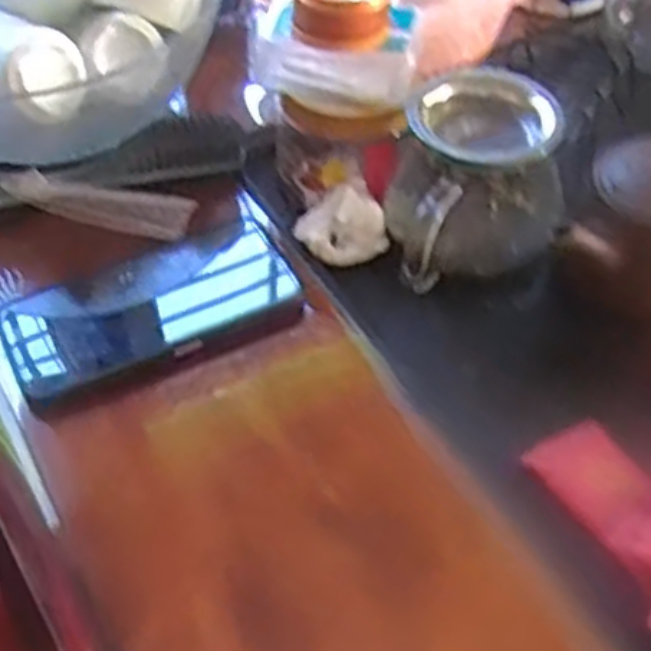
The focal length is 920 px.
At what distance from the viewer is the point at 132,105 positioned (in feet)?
1.757

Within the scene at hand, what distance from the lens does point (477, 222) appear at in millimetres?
537

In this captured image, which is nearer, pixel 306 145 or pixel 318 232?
pixel 318 232

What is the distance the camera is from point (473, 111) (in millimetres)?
528

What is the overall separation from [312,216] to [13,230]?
0.185 metres

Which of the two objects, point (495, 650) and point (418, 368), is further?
point (418, 368)

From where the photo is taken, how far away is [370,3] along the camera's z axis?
50.9cm

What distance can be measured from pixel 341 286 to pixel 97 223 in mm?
154

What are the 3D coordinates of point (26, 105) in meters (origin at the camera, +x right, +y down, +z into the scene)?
(-0.163, -0.120, 0.493)

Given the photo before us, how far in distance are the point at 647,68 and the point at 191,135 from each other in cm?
34.6

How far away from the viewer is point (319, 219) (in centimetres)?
55.6

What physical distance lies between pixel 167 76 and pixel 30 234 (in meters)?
0.127

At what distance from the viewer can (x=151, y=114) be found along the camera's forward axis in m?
0.573

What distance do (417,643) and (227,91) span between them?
1.504 feet

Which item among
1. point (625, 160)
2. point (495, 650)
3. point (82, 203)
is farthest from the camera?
point (82, 203)

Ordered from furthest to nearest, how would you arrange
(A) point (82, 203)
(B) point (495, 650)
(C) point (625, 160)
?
1. (A) point (82, 203)
2. (C) point (625, 160)
3. (B) point (495, 650)

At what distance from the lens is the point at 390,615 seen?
1.356 ft

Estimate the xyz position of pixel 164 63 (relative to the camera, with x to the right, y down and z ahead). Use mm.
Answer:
(-93, -151, 532)

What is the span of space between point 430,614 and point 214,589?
0.097 m

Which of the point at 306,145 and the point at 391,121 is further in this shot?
the point at 306,145

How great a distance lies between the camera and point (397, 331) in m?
0.531

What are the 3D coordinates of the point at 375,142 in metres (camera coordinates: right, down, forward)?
(0.029, -0.109, 0.563)

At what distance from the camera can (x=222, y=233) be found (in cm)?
63.3
